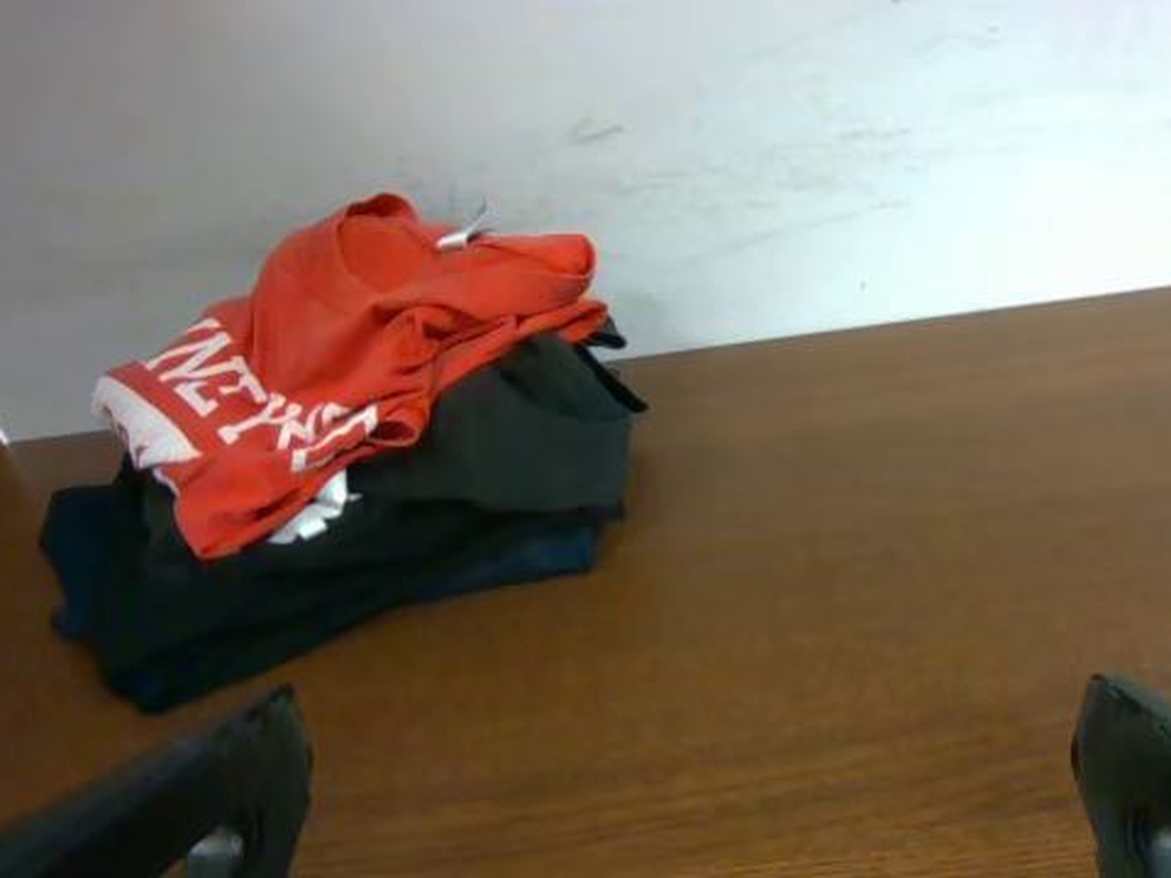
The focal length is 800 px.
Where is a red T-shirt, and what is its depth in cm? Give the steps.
Position in the image: (308, 369)
Endpoints: (143, 468), (516, 237)
Span in the image = √((516 - 143)² + (468 - 237)²) = 439 px
True span ≈ 21.2 cm
Depth = focal length · true span / span in the image = 800 · 21.2 / 439 = 38.6 cm
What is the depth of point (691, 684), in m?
0.33
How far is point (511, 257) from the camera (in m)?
0.42
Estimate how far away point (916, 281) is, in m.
0.62
